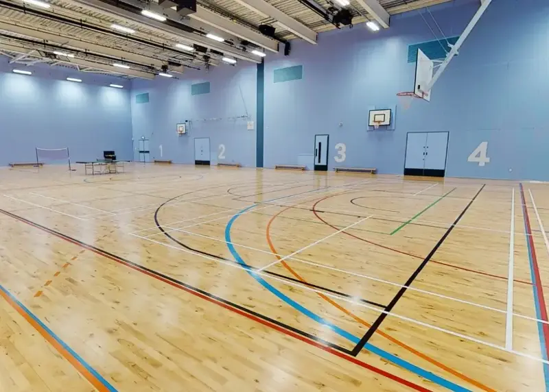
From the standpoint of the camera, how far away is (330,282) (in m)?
3.32

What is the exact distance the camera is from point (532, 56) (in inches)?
481

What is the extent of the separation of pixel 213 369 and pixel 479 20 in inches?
647

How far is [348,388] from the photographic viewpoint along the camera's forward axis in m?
1.88

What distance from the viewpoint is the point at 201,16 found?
13.3 metres

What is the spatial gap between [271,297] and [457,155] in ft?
45.9

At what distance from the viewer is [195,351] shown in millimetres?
2230

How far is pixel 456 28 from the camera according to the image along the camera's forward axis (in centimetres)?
1335

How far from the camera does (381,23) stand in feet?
46.6

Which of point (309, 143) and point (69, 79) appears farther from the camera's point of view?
point (69, 79)

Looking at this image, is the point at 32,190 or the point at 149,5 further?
the point at 149,5

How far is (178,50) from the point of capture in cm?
1877

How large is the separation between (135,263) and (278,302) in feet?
6.47

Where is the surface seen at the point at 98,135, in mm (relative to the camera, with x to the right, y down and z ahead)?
(-14070, -4854, 25125)

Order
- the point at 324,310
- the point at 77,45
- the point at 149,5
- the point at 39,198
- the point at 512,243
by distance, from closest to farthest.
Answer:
the point at 324,310
the point at 512,243
the point at 39,198
the point at 149,5
the point at 77,45

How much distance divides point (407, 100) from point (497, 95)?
3500 mm

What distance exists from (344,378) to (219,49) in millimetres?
17704

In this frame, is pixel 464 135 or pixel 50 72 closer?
pixel 464 135

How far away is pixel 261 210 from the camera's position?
7035 mm

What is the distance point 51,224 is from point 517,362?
669 centimetres

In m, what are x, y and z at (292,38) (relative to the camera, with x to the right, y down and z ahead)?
(1.02, -8.91, 17.70)

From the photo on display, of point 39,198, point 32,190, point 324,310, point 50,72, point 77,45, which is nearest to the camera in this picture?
point 324,310

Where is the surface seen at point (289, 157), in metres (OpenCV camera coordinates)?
(0.88, -2.31, 18.77)
